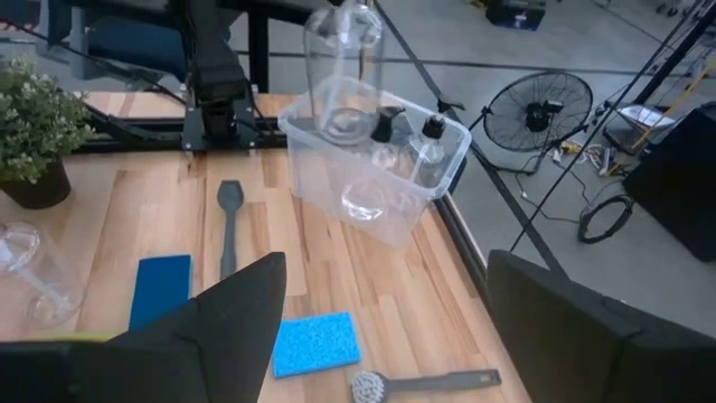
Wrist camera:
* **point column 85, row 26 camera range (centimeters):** 125.6
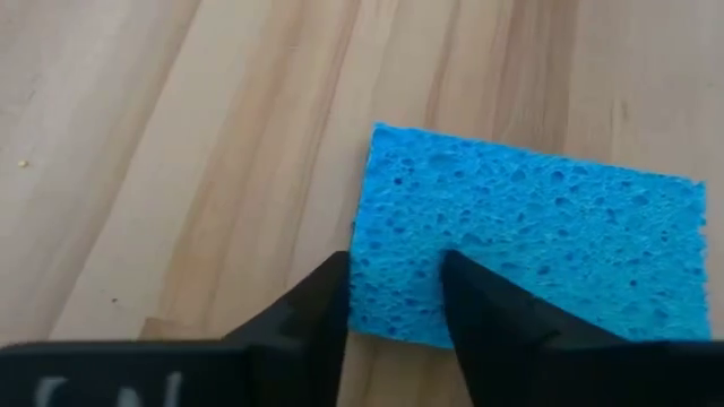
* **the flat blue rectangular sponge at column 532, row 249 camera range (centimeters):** 9.8
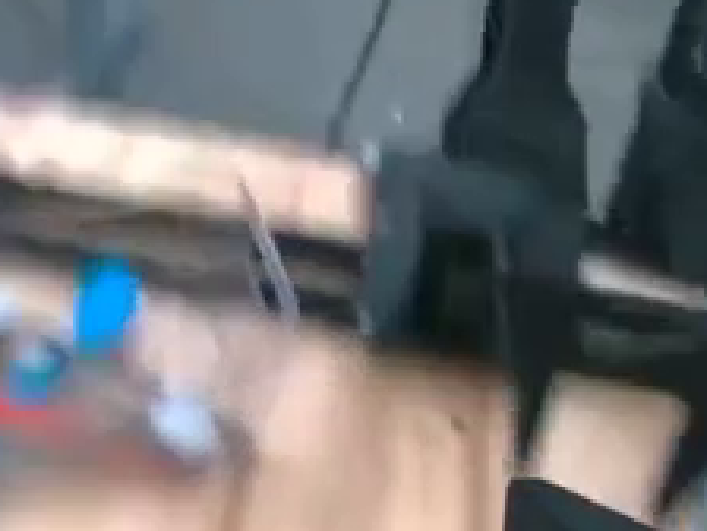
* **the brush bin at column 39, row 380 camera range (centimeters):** 58.5
